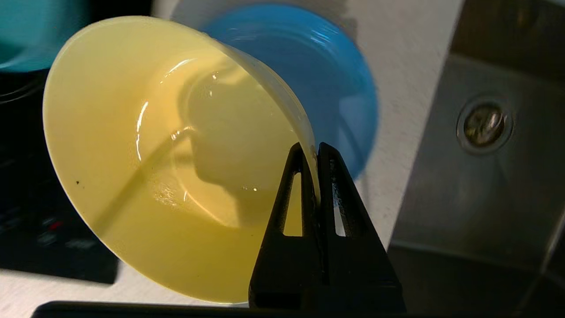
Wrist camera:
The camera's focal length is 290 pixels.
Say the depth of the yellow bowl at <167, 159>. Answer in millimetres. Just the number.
187

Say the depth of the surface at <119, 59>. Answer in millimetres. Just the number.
141

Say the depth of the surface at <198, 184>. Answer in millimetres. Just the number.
191

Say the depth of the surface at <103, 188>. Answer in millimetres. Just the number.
168

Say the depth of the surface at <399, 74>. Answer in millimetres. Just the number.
300

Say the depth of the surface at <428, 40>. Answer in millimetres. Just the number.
298

